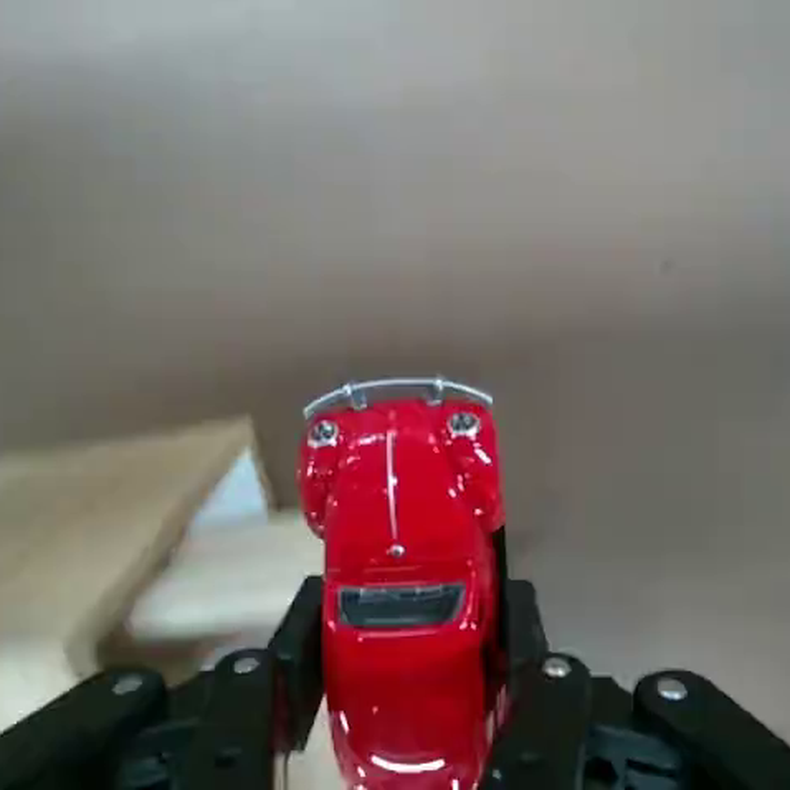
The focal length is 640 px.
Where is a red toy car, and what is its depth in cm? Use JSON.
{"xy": [399, 475], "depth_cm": 13.1}
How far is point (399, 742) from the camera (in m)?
0.12
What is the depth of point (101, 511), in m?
0.28
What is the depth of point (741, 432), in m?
0.40
